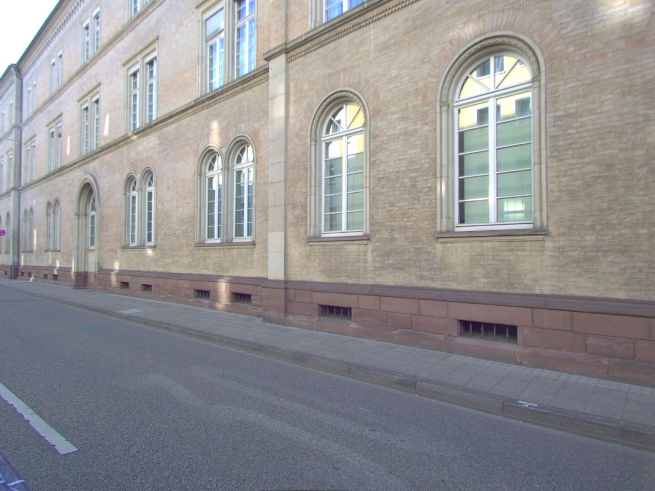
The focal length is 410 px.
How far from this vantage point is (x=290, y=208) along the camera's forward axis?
8778mm

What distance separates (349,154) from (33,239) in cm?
2435

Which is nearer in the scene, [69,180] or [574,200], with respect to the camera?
[574,200]

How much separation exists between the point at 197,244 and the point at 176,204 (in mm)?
1802

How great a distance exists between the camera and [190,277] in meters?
12.0

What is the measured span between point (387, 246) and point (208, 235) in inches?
259

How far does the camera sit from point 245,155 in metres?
10.6

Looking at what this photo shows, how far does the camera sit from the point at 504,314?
580 centimetres

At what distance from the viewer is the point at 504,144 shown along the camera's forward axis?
20.2 feet

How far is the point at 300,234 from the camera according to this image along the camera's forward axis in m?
8.56

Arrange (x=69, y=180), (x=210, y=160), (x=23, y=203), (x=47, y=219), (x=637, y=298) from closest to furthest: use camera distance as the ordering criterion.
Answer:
(x=637, y=298) < (x=210, y=160) < (x=69, y=180) < (x=47, y=219) < (x=23, y=203)

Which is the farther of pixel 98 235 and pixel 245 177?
pixel 98 235

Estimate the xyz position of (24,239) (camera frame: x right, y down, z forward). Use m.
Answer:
(-19.96, -0.37, 25.88)

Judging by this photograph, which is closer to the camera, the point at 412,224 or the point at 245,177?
the point at 412,224

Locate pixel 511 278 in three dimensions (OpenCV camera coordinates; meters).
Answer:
(2.56, 0.44, 5.85)

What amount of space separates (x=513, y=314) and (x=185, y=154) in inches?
406

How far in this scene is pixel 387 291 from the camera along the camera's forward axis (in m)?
7.10

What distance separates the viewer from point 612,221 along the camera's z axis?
5.09 metres

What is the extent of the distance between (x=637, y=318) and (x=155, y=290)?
1250 centimetres

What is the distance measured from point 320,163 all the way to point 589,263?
5.00 metres

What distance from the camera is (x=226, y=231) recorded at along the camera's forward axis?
10.9 m

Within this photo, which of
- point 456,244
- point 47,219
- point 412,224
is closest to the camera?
point 456,244

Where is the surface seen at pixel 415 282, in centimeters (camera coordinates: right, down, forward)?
(143, 59, 681)
